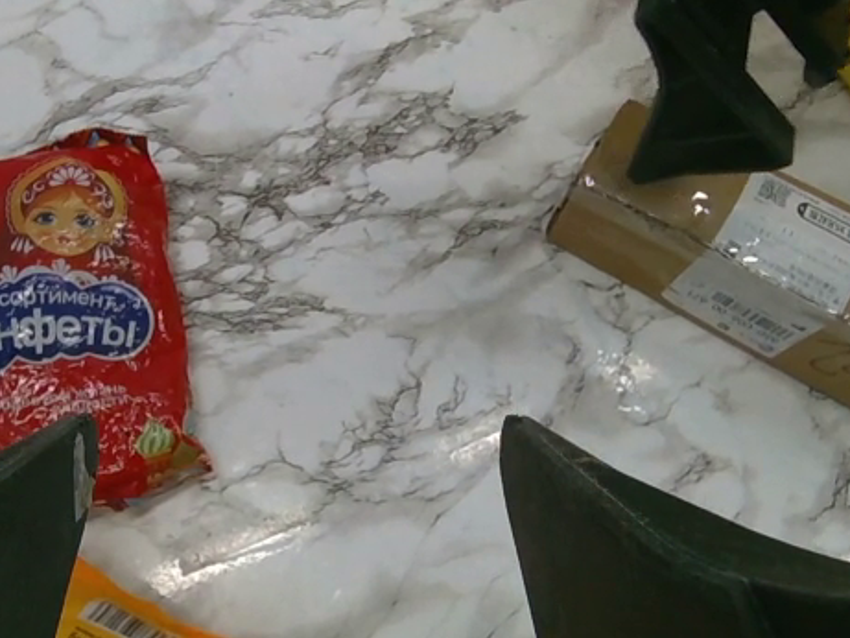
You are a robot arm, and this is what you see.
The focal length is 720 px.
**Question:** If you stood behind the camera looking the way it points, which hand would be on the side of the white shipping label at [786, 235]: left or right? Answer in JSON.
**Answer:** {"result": "right"}

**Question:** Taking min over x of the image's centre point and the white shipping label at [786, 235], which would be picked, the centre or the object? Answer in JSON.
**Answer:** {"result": "the centre"}

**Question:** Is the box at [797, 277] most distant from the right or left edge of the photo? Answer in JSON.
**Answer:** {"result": "left"}

